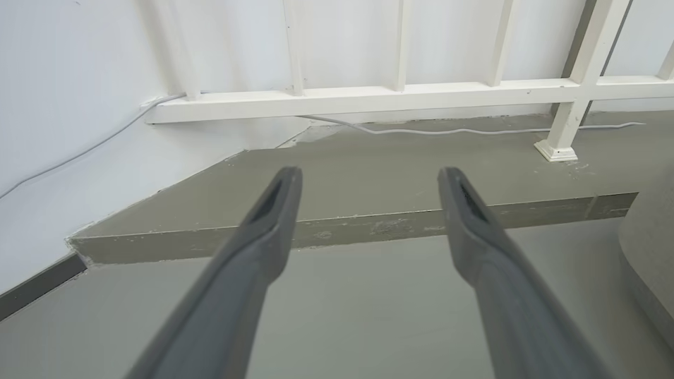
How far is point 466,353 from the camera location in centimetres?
52.1

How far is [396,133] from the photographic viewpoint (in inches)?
33.75

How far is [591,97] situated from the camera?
65.8 centimetres

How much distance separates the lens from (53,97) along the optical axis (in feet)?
1.654

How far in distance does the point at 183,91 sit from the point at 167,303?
14.37 inches

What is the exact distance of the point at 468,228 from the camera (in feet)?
0.270

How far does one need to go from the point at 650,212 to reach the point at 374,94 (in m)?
0.461

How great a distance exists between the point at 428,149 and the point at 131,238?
623 mm

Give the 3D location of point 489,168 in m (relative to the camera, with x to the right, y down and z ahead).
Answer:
(0.332, -0.046, 0.736)

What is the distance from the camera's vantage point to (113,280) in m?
0.650

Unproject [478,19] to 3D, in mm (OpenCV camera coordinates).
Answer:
(341, -410, 781)

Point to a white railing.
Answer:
[401, 91]

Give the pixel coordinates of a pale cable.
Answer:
(471, 129)

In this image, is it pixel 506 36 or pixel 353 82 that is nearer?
pixel 506 36

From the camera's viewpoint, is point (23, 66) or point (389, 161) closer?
point (23, 66)

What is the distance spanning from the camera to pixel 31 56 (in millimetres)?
462

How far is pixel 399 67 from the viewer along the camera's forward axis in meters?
0.610

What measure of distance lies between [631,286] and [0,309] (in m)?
1.018
